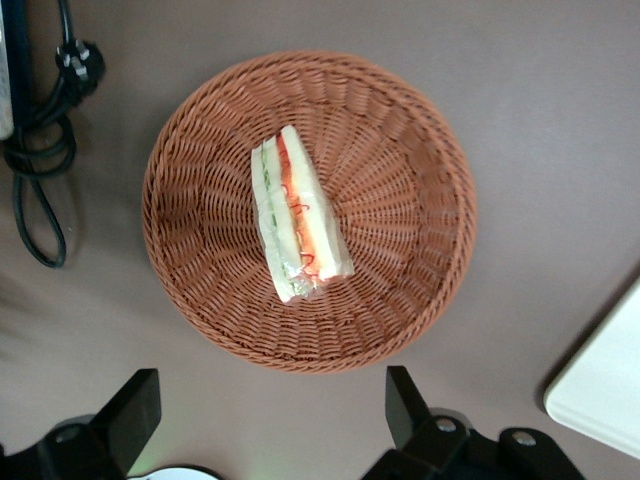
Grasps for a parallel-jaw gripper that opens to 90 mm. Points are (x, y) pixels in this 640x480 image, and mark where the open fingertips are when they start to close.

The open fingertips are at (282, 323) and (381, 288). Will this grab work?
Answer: No

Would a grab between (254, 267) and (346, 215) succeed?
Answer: Yes

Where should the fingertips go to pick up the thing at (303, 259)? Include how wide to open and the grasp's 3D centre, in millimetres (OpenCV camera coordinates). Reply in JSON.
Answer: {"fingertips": [[249, 262], [343, 207]], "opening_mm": 87, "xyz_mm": [-22, -7, 300]}

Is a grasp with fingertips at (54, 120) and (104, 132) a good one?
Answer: No

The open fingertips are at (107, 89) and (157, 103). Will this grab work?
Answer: No

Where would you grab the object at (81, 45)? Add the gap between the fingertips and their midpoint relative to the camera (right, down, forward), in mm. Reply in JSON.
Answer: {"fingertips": [[51, 53], [103, 77]], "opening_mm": 47, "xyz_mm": [-216, -158, 340]}

